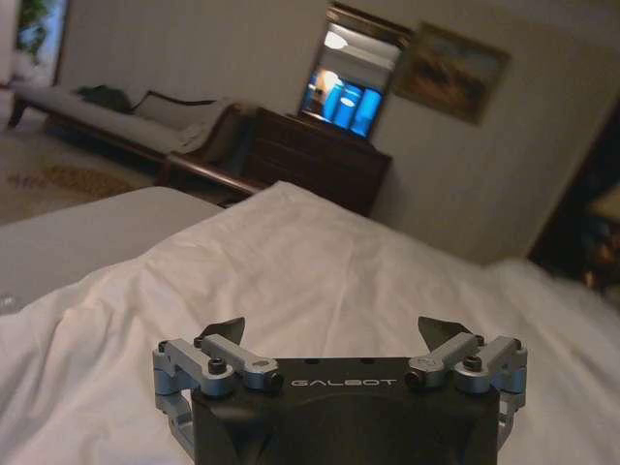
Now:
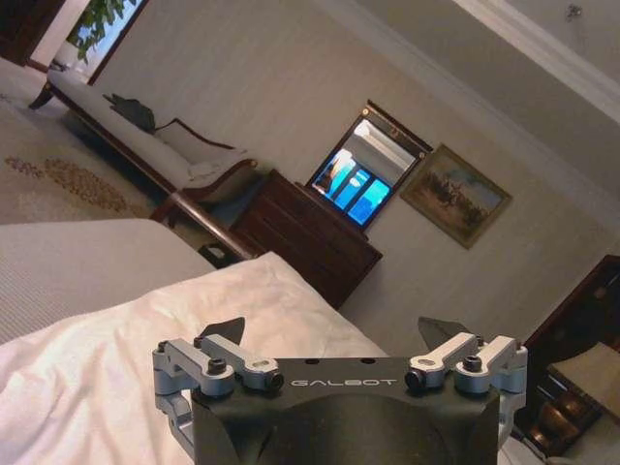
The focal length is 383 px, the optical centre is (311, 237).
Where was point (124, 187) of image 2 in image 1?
[125, 173]
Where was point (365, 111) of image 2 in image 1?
[331, 14]
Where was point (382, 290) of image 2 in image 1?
[403, 193]
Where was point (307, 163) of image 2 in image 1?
[291, 92]
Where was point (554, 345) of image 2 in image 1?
[589, 193]
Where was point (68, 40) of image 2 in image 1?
[17, 49]
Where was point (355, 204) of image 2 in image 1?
[354, 120]
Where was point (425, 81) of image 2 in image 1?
out of view
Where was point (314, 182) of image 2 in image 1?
[304, 109]
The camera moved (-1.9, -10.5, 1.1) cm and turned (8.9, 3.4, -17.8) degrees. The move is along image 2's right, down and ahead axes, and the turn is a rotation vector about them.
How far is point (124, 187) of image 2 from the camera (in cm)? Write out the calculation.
Same point in image 1: (125, 173)
Lens distortion: small
Corrected for the turn = (125, 173) rotated by (-8.9, -3.4, 17.8) degrees = (121, 174)
Disparity in y = 174 - 187 = -13 px
Pixels from centre = 174 - 237 = -63 px
Depth = (focal length * move down - pixels from centre * move ahead) / disparity = (383 * (-10.5) - (-63) * 1.1) / (-13) = (-4021.5 - (-69.3)) / (-13) = -3952.2 / (-13) = 304.0 cm
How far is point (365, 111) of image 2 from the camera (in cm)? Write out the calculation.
Same point in image 1: (331, 14)
Lens distortion: small
Corrected for the turn = (331, 14) rotated by (-8.9, -3.4, 17.8) degrees = (361, 100)
Disparity in y = 100 - 111 = -11 px
Pixels from centre = 100 - 237 = -137 px
Depth = (focal length * move down - pixels from centre * move ahead) / disparity = (383 * (-10.5) - (-137) * 1.1) / (-11) = (-4021.5 - (-150.7)) / (-11) = -3870.8 / (-11) = 351.9 cm
